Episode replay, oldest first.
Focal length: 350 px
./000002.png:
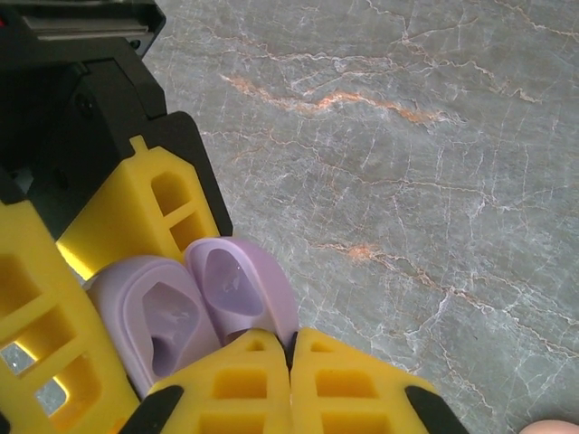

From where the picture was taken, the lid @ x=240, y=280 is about 0.084 m away.
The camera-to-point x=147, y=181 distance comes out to 0.080 m.
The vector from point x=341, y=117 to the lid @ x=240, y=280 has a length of 0.199 m.
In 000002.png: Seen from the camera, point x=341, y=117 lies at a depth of 0.257 m.
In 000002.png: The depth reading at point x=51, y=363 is 0.061 m.
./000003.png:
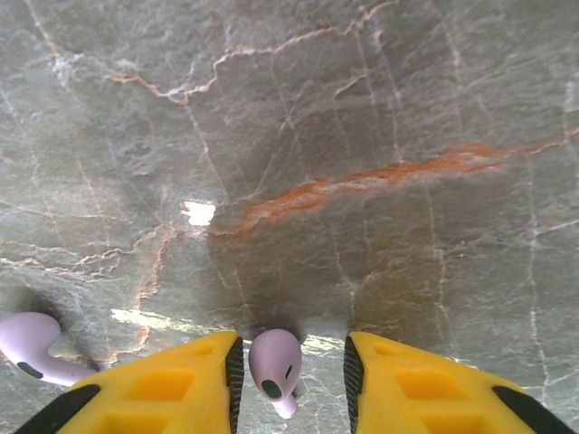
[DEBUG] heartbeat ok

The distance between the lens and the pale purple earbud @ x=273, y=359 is 0.080 m.
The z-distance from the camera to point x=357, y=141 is 0.069 m.
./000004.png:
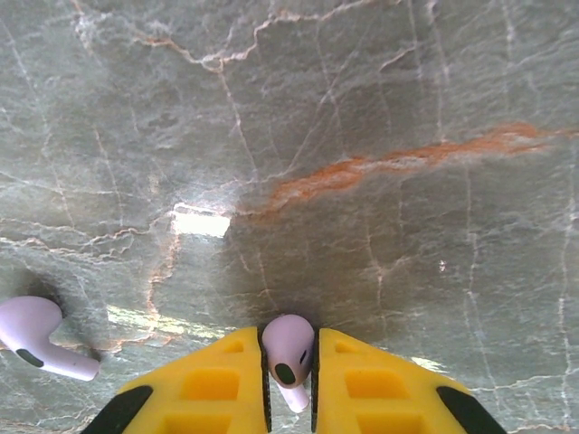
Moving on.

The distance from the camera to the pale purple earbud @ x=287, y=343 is 0.081 m.
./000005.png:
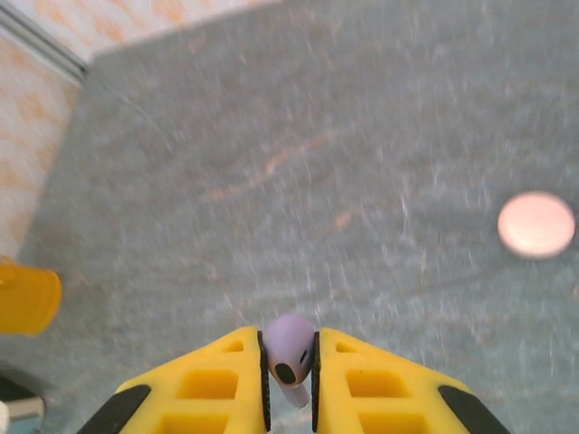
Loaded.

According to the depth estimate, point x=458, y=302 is 0.286 m from the camera.
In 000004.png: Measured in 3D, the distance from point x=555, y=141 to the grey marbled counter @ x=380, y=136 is 0.032 m.
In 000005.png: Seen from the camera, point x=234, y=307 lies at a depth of 0.371 m.
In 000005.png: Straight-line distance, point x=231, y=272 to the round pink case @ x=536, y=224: 0.285 m.
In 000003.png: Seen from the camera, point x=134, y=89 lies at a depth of 0.072 m.
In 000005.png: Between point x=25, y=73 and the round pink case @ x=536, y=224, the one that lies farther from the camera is point x=25, y=73.
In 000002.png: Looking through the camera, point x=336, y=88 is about 0.259 m away.
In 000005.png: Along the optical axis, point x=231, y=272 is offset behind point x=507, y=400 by 0.134 m.
